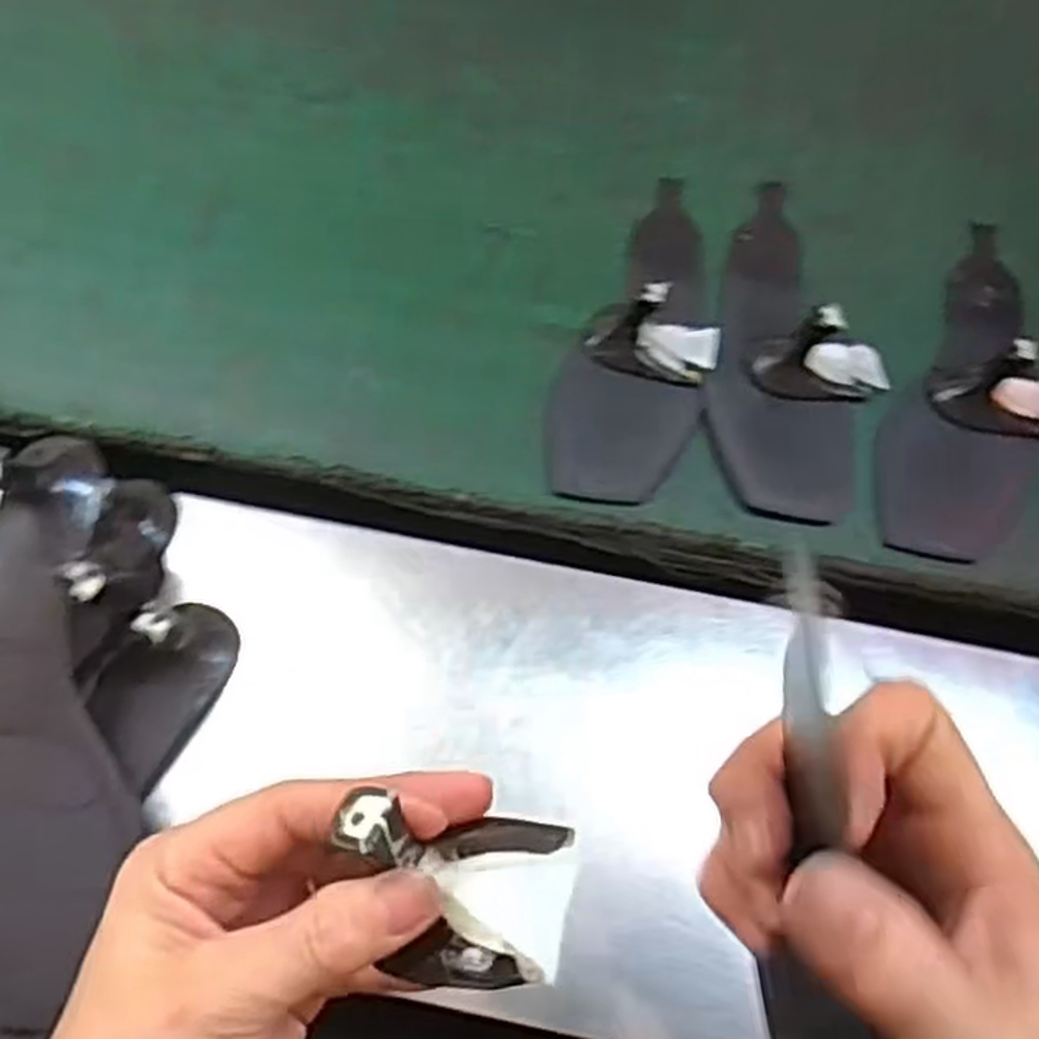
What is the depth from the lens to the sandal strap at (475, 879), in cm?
25.7
